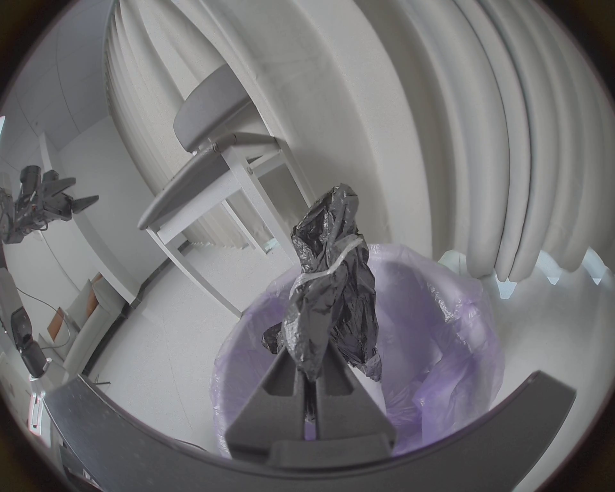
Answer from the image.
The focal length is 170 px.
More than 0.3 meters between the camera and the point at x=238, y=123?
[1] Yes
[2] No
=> [1]
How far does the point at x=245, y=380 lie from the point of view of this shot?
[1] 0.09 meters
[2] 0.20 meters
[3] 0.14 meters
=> [3]
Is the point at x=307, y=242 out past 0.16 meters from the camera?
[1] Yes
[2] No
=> [2]
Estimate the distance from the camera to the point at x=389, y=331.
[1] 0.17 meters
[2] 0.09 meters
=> [1]
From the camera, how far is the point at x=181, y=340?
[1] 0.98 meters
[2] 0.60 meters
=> [2]
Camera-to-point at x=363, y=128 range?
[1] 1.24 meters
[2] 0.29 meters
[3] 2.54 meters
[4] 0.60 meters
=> [2]
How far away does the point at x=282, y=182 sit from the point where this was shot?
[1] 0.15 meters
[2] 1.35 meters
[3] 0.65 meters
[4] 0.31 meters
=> [3]
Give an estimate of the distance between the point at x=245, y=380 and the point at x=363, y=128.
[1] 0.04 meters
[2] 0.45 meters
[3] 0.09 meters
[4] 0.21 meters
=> [2]
